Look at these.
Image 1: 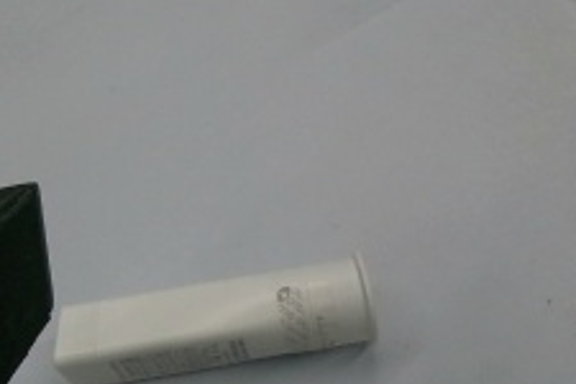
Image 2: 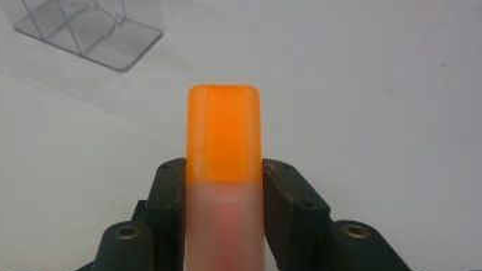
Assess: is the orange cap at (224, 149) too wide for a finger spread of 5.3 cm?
no
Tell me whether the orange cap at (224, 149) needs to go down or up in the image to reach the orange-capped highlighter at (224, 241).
down
